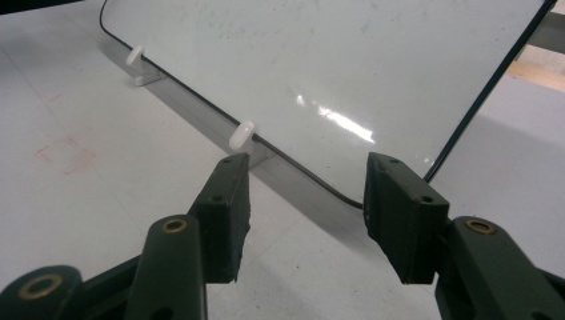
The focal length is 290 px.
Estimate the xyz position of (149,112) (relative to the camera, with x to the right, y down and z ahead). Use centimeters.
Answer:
(-12.3, -4.4, 26.9)

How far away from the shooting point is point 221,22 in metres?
0.243

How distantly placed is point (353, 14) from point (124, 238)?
203 mm

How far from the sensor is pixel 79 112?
26.8 cm

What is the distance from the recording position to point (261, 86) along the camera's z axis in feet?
0.682

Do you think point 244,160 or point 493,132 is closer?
point 244,160

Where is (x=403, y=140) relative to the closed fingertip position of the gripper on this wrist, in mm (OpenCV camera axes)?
(57, -17, 44)

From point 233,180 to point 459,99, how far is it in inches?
5.07

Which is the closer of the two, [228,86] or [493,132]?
[228,86]

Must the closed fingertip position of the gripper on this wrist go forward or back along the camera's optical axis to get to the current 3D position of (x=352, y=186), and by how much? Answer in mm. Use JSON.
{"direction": "forward", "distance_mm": 51}

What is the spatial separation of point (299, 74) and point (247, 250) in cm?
11.9

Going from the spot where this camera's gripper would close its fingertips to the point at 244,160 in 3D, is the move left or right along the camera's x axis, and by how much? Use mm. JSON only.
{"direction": "left", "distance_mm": 22}

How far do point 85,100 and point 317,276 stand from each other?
27.3 cm

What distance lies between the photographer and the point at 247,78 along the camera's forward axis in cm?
21.6

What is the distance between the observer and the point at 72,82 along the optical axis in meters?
0.306

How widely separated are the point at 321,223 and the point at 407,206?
0.115 m

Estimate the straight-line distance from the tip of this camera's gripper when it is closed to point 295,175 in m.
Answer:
0.104

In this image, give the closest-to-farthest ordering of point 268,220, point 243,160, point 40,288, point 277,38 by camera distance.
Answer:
point 40,288 < point 243,160 < point 268,220 < point 277,38

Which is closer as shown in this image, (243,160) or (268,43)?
(243,160)

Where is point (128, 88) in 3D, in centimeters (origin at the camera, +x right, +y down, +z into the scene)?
(-15.9, -7.3, 29.8)

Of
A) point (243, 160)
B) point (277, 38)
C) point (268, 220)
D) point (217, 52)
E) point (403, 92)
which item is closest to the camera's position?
point (243, 160)

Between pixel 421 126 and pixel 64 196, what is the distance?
0.771ft

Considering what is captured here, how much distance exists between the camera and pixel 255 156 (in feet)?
0.707

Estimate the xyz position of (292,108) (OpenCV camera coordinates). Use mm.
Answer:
(7, -34, 192)

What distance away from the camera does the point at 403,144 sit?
15.6cm

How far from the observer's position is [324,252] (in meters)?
0.173

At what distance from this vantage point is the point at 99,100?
0.925ft
